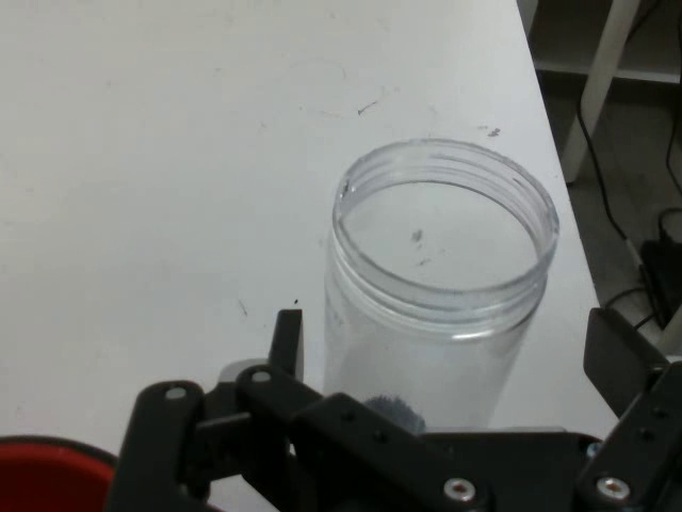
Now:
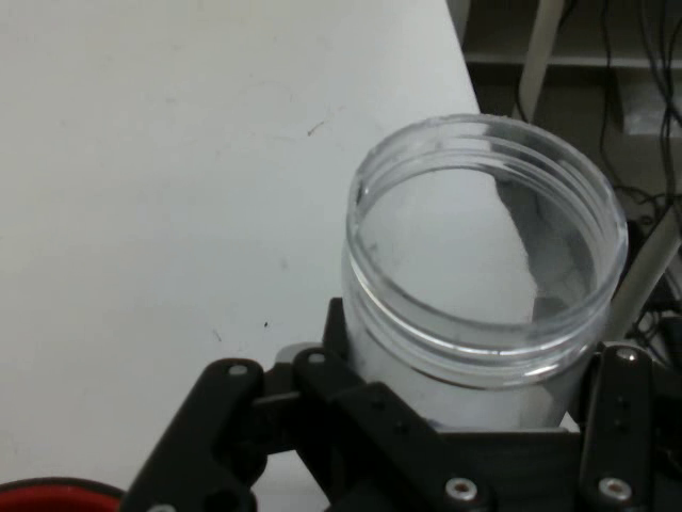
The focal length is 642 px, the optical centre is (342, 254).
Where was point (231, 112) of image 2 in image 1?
[280, 86]
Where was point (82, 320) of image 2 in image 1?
[104, 281]
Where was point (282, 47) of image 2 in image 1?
[339, 25]
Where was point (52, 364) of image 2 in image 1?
[68, 323]
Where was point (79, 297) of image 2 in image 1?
[104, 257]
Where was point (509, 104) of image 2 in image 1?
[570, 113]
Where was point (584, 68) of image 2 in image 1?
[652, 87]
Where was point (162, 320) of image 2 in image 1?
[186, 289]
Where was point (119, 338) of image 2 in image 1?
[140, 303]
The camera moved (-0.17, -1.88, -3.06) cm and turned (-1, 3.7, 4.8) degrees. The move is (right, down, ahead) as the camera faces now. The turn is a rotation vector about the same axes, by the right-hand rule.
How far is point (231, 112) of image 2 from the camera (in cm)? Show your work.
In image 1: (280, 86)
Lens distortion: small
Corrected for the turn = (280, 86) rotated by (1, -3.7, -4.8) degrees = (223, 80)
Shift in y = 80 - 112 = -32 px
Pixels from centre = 80 - 254 = -174 px
Depth = (focal length × move down - pixels from centre × move ahead) / shift = (642 × (-1.88) - (-174) × (-3.06)) / (-32) = (-1206.96 - 532.44) / (-32) = -1739.4 / (-32) = 54.4 cm
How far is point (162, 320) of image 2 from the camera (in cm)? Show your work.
In image 1: (186, 289)
Lens distortion: small
Corrected for the turn = (186, 289) rotated by (1, -3.7, -4.8) degrees = (145, 293)
Shift in y = 293 - 320 = -27 px
Pixels from centre = 293 - 254 = 39 px
Depth = (focal length × move down - pixels from centre × move ahead) / shift = (642 × (-1.88) - 39 × (-3.06)) / (-27) = (-1206.96 - (-119.34)) / (-27) = -1087.62 / (-27) = 40.3 cm
